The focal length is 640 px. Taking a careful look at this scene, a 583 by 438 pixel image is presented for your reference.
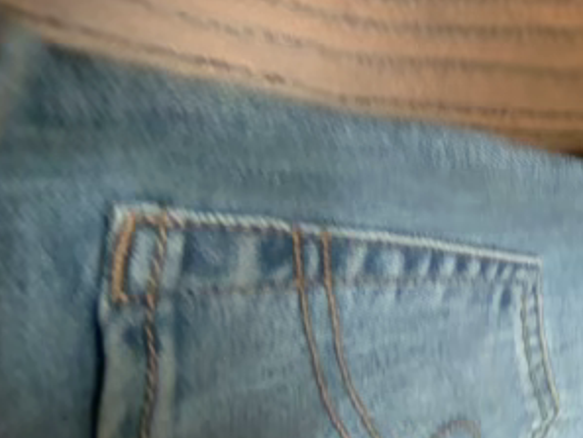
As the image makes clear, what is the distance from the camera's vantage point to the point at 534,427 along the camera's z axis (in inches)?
7.73

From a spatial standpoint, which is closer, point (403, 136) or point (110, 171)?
point (110, 171)

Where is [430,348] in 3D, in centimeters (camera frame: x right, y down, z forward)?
(4.0, 3.7, 17.8)

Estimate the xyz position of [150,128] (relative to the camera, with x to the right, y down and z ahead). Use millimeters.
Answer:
(-29, -19, 147)

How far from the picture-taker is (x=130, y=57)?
0.146 m

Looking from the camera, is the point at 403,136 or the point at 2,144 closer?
the point at 2,144

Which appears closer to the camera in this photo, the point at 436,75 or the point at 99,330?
the point at 99,330

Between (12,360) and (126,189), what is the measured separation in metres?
0.042

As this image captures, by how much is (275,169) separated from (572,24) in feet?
0.335

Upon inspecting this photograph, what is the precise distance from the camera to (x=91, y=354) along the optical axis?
0.148 meters

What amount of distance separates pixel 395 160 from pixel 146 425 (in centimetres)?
8.9

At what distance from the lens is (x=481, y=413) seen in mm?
188

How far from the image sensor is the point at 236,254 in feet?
0.513

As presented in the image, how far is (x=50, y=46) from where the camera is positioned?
0.461 ft

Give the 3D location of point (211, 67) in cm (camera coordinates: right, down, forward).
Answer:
(-1.7, -3.3, 15.2)

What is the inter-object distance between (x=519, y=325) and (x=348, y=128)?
8.3cm

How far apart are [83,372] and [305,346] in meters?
0.051

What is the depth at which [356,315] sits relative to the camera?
168 mm

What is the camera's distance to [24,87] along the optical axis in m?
0.139

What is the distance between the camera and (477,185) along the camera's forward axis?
0.175m
